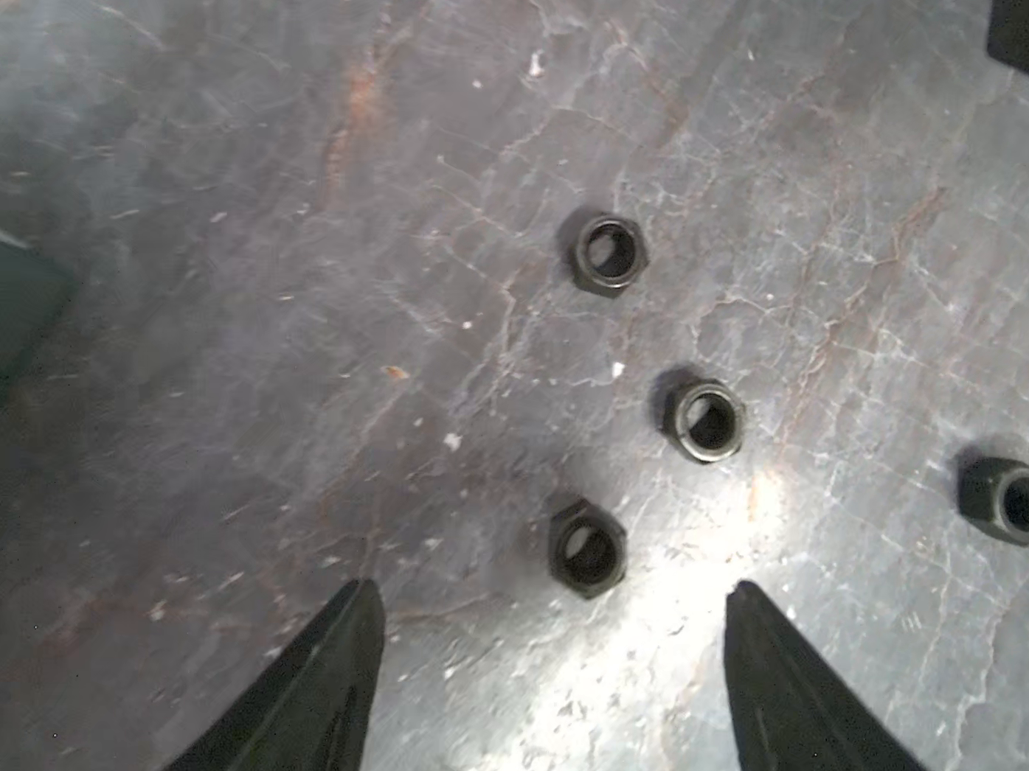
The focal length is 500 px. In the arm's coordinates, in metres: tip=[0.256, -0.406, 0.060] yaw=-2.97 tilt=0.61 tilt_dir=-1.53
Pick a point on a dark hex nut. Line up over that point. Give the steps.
Dark hex nut: pixel (610, 248)
Going straight down, the gripper lands at: (528, 545)
Gap right in the picture ~ 0.025 m
Gap up in the picture ~ 0.082 m
Picture right, in the arm's axes = (cos(yaw), sin(yaw)) = (cos(-2.97), sin(-2.97)) = (-0.985, -0.171)
Picture up, in the arm's axes = (-sin(yaw), cos(yaw)) = (0.171, -0.985)
Move = gap right * picture right + gap up * picture up = 0.025 * (-0.985, -0.171) + 0.082 * (0.171, -0.985) = (-0.011, -0.085) m
Goal = tip + move = (0.256, -0.406) + (-0.011, -0.085) = (0.245, -0.491) m
Distance to move = sqrt((-0.011)**2 + (-0.085)**2) = 0.086 m
Lined up before the move (within 0.02 m)? 0.086 >= 0.02, so no
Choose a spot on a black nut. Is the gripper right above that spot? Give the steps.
Black nut: pixel (1008, 503)
Going straight down, the gripper lands at: (528, 545)
Gap right in the picture ~ 0.146 m
Gap up in the picture ~ 0.008 m
Picture right, in the arm's axes = (cos(yaw), sin(yaw)) = (cos(-2.97), sin(-2.97)) = (-0.985, -0.171)
Picture up, in the arm's axes = (-sin(yaw), cos(yaw)) = (0.171, -0.985)
Move = gap right * picture right + gap up * picture up = 0.146 * (-0.985, -0.171) + 0.008 * (0.171, -0.985) = (-0.142, -0.033) m
Goal = tip + move = (0.256, -0.406) + (-0.142, -0.033) = (0.114, -0.439) m
Distance to move = sqrt((-0.142)**2 + (-0.033)**2) = 0.146 m
Lined up (within 0.02 m)? 0.146 >= 0.02, so no
